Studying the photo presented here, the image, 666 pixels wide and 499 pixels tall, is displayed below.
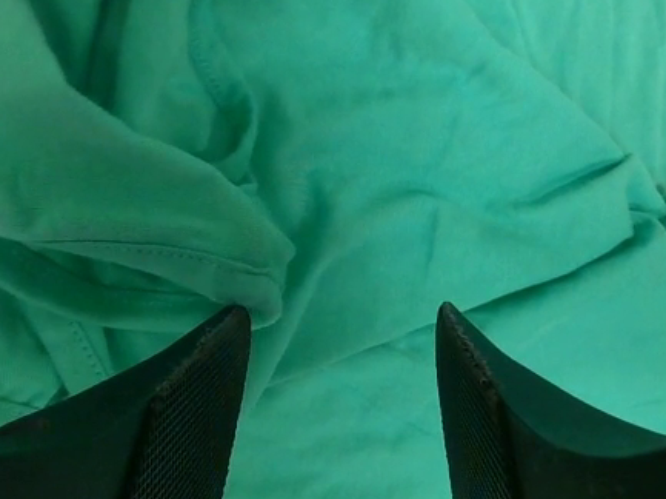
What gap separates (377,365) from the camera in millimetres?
216

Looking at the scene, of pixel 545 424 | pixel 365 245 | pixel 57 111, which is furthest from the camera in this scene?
pixel 365 245

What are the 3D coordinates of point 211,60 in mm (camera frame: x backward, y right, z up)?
(-155, -31, 48)

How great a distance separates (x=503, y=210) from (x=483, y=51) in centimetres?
6.2

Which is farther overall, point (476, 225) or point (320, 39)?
point (476, 225)

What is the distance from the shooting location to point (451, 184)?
0.216 m

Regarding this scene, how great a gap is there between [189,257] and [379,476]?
12.7 cm

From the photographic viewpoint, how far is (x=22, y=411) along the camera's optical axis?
15.4cm

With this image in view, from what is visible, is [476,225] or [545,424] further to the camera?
[476,225]

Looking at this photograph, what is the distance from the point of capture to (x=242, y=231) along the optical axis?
15.1 cm

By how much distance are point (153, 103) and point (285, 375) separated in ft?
0.312

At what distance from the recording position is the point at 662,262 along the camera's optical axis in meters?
0.262

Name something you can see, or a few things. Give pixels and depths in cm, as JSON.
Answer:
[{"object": "shirt", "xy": [379, 176], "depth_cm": 19.7}]

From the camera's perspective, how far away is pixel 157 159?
13.4 cm

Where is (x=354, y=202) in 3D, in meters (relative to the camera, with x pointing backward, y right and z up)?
(-0.195, 0.007, 0.015)

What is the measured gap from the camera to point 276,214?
18.2cm

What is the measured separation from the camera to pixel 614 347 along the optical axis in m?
0.267

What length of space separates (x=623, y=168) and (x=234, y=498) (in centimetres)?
19.4
